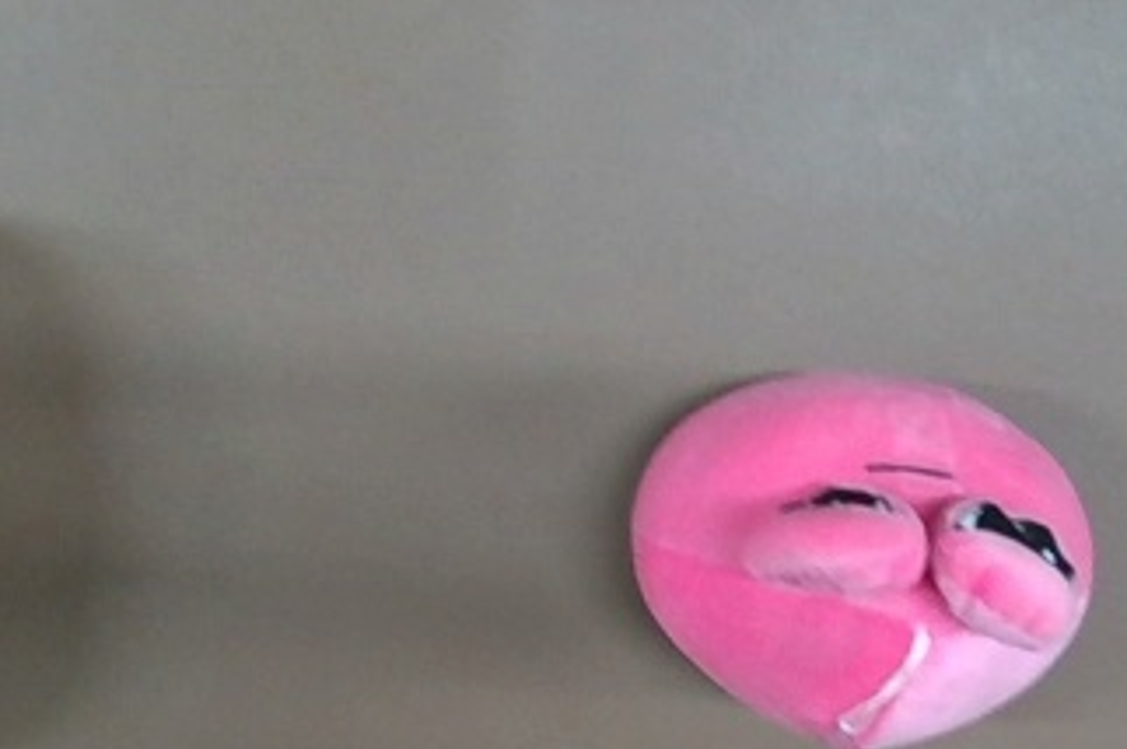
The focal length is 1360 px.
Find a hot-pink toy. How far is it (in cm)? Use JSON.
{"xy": [862, 544], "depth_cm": 44.6}
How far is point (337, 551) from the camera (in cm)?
65.1
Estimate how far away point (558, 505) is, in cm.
64.1
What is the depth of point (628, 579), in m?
0.647
